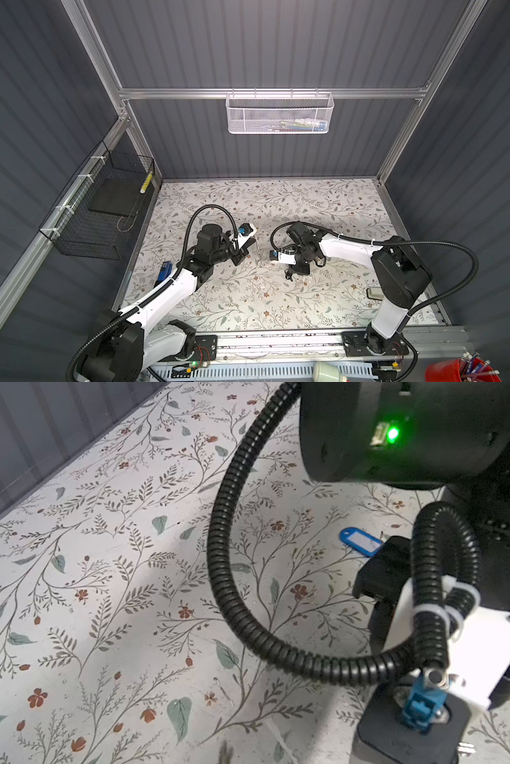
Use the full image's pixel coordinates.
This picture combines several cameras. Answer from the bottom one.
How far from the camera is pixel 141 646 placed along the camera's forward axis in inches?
12.88

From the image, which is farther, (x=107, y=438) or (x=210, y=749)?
(x=107, y=438)

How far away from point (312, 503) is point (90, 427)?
39.6 cm

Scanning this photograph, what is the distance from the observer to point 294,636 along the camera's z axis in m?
0.33

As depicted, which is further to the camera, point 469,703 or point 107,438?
point 107,438

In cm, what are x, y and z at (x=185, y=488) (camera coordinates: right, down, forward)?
(-8.8, -9.6, 48.1)

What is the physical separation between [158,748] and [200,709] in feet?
0.14

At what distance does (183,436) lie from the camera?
56.7 cm

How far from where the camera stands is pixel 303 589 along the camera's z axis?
35.9 centimetres

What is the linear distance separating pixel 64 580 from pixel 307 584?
0.25 m

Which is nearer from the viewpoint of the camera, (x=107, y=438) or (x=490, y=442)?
(x=490, y=442)

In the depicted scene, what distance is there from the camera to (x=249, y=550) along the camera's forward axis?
0.40 meters

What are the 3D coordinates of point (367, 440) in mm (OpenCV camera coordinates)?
(35, -39, 132)

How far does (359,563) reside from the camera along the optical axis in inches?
14.81

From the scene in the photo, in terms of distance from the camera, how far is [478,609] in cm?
17.9

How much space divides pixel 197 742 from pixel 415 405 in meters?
0.23

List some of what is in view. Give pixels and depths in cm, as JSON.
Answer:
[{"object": "blue tag", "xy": [362, 542], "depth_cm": 39.1}]

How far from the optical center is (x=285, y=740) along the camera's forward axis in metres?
0.27
